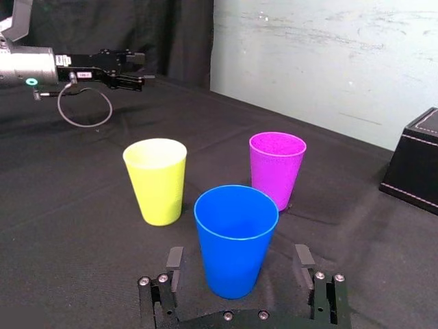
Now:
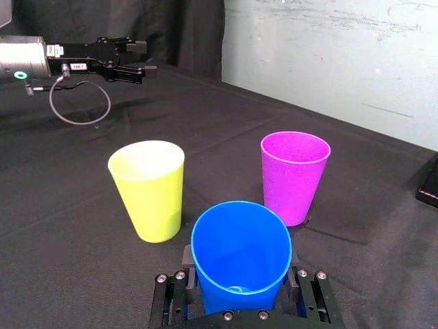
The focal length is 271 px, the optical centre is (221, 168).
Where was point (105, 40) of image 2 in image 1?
[107, 52]
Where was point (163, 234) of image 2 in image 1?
[167, 217]
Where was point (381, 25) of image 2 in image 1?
[352, 43]
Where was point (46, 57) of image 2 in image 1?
[56, 66]
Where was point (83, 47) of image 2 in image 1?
[88, 58]
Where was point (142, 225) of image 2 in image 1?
[149, 209]
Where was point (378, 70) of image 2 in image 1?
[351, 83]
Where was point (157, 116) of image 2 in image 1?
[153, 121]
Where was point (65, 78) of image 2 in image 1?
[72, 85]
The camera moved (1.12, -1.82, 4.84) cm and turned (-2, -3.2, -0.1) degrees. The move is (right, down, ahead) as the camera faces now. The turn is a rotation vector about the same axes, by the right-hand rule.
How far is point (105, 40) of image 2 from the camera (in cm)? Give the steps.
Same point in image 1: (107, 52)
Lens distortion: small
Corrected for the turn = (107, 52) rotated by (2, 3.2, 0.1) degrees = (123, 43)
Parallax in x = 123 − 105 = 18 px
Pixels from centre = 123 − 221 = -98 px
Depth = (focal length × move right − pixels from centre × move ahead) ÷ parallax = (271 × 1.12 − (-98) × 4.84) ÷ 18 = (303.52 − (-474.32)) ÷ 18 = 777.84 ÷ 18 = 43.2 cm
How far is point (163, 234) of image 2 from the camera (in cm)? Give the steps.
Same point in image 1: (167, 217)
Lens distortion: small
Corrected for the turn = (167, 217) rotated by (2, 3.2, 0.1) degrees = (183, 207)
Parallax in y = 207 − 234 = -27 px
Pixels from centre = 207 − 168 = 39 px
Depth = (focal length × move down − pixels from centre × move ahead) ÷ parallax = (271 × (-1.82) − 39 × 4.84) ÷ (-27) = (-493.22 − 188.76) ÷ (-27) = -681.98 ÷ (-27) = 25.3 cm
